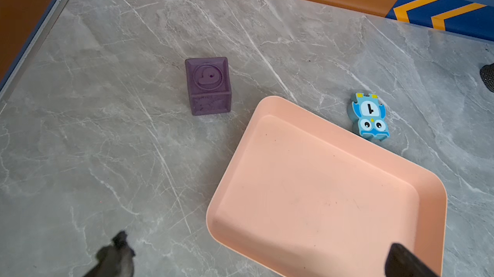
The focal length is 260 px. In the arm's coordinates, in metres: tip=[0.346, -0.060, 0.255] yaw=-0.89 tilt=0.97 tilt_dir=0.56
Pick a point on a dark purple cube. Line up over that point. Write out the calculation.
Dark purple cube: at (209, 87)
Where the gripper would land: (227, 258)
Gap right in the picture ≈ -0.037 m
Gap up in the picture ≈ 0.183 m
Picture right, in the arm's axes = (cos(yaw), sin(yaw)) = (cos(-0.89), sin(-0.89)) = (0.629, -0.777)
Picture up, in the arm's axes = (-sin(yaw), cos(yaw)) = (0.777, 0.629)
Move = gap right * picture right + gap up * picture up = -0.037 * (0.629, -0.777) + 0.183 * (0.777, 0.629) = (0.119, 0.144) m
Target = tip + move = (0.346, -0.060) + (0.119, 0.144) = (0.465, 0.084) m
Distance to move = sqrt(0.119^2 + 0.144^2) = 0.187 m
Lined up already (within 0.02 m)? 0.187 >= 0.02, so no
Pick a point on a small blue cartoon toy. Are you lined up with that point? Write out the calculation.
Small blue cartoon toy: at (366, 109)
Where the gripper would land: (227, 258)
Gap right in the picture ≈ 0.197 m
Gap up in the picture ≈ 0.186 m
Picture right, in the arm's axes = (cos(yaw), sin(yaw)) = (cos(-0.89), sin(-0.89)) = (0.629, -0.777)
Picture up, in the arm's axes = (-sin(yaw), cos(yaw)) = (0.777, 0.629)
Move = gap right * picture right + gap up * picture up = 0.197 * (0.629, -0.777) + 0.186 * (0.777, 0.629) = (0.268, -0.036) m
Target = tip + move = (0.346, -0.060) + (0.268, -0.036) = (0.614, -0.096) m
Distance to move = sqrt(0.268^2 + (-0.036)^2) = 0.270 m
Lined up (within 0.02 m)? 0.270 >= 0.02, so no
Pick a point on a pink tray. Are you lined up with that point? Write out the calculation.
Pink tray: at (317, 197)
Where the gripper would land: (227, 258)
Gap right in the picture ≈ 0.114 m
Gap up in the picture ≈ 0.066 m
Picture right, in the arm's axes = (cos(yaw), sin(yaw)) = (cos(-0.89), sin(-0.89)) = (0.629, -0.777)
Picture up, in the arm's axes = (-sin(yaw), cos(yaw)) = (0.777, 0.629)
Move = gap right * picture right + gap up * picture up = 0.114 * (0.629, -0.777) + 0.066 * (0.777, 0.629) = (0.123, -0.047) m
Target = tip + move = (0.346, -0.060) + (0.123, -0.047) = (0.469, -0.107) m
Distance to move = sqrt(0.123^2 + (-0.047)^2) = 0.132 m
Lined up (within 0.02 m)? 0.132 >= 0.02, so no
